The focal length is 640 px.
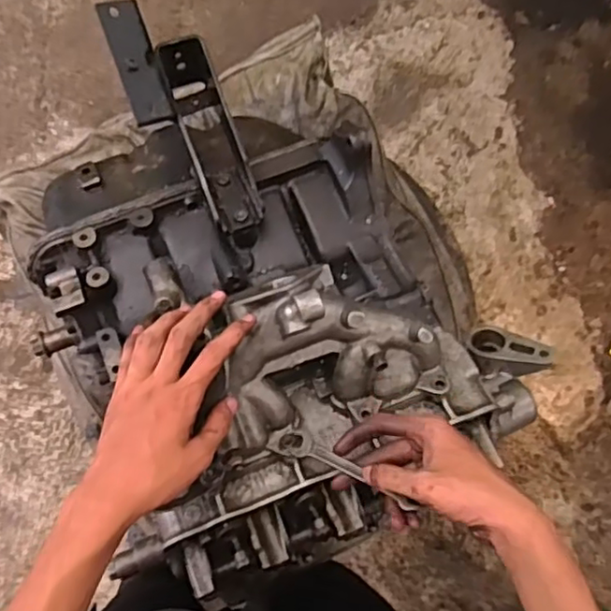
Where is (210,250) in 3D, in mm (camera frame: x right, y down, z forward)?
(-99, -55, 645)

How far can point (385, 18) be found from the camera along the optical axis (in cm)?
149.2

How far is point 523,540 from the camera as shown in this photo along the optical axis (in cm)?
43.2

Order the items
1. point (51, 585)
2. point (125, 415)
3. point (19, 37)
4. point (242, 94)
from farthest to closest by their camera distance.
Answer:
1. point (19, 37)
2. point (242, 94)
3. point (125, 415)
4. point (51, 585)

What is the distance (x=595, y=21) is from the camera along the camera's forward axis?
1518mm

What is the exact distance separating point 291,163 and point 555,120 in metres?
1.052

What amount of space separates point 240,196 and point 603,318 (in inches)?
42.54

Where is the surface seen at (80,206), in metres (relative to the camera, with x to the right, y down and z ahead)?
(-0.242, -0.106, 0.674)

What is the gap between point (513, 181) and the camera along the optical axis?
1.455m

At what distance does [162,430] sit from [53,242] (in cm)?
28.6

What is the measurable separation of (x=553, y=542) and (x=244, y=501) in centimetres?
24.2

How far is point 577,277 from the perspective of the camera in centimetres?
144.2

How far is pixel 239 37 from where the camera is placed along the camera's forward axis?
4.744ft

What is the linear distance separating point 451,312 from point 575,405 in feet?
2.375

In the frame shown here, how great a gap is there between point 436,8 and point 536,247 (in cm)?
59.1

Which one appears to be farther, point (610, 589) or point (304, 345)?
point (610, 589)

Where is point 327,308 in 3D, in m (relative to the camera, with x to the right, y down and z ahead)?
(0.017, 0.003, 0.518)

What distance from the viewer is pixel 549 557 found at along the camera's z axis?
1.389 feet

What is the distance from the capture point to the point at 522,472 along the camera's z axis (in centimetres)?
140.2

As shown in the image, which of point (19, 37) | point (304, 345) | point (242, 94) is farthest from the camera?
point (19, 37)

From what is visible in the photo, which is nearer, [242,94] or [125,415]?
[125,415]

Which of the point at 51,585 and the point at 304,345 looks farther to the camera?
the point at 304,345

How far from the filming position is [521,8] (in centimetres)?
152.1
